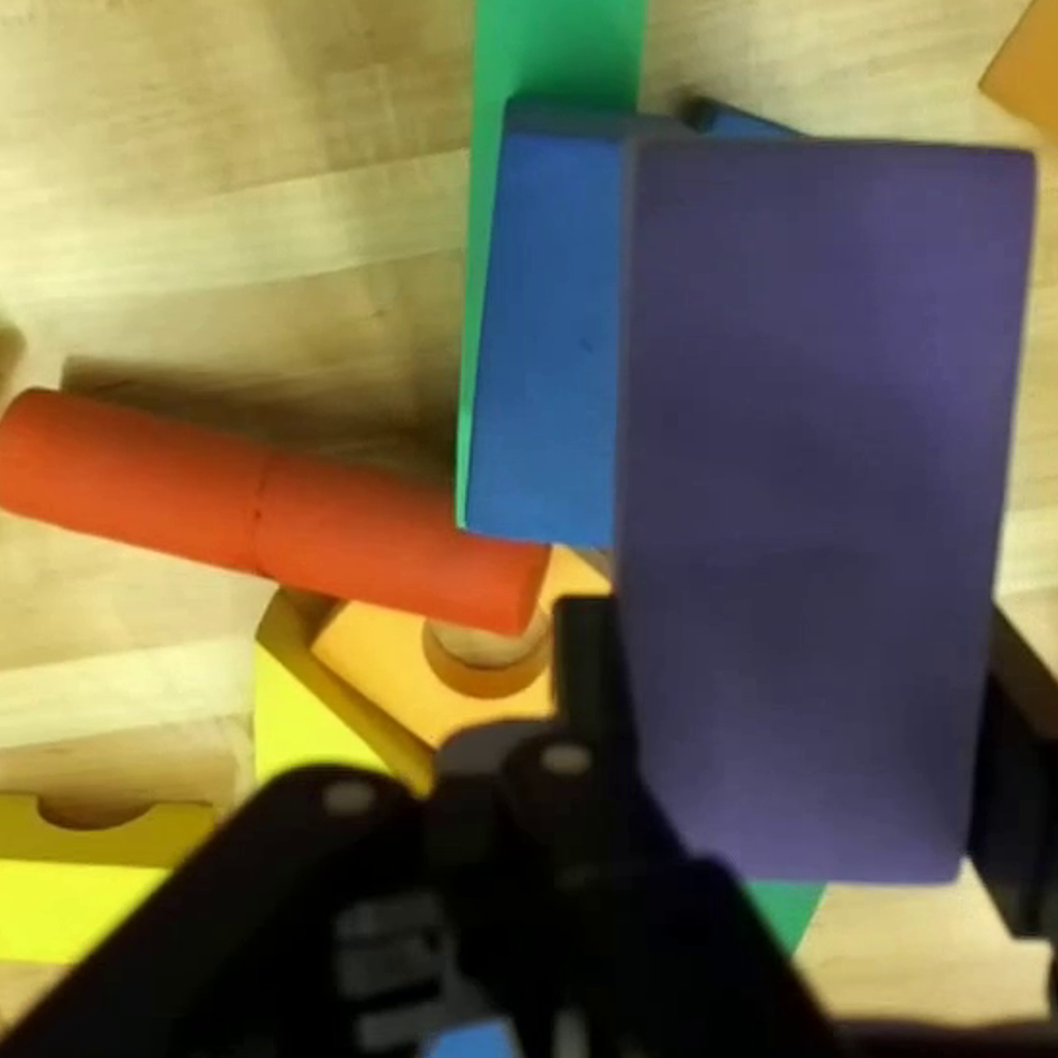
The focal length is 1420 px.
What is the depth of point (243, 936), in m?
0.100
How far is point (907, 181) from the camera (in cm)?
13.0
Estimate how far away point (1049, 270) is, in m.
0.399
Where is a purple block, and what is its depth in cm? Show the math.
Position in the image: (828, 252)
Opposite edges: (800, 877), (835, 142)
Span in pixels = sqrt((835 - 800)^2 + (877 - 142)^2) = 736 px
True span: about 7.4 cm
Distance = focal length * true span / span in pixels = 1420 * 7.4 / 736 = 14.3 cm
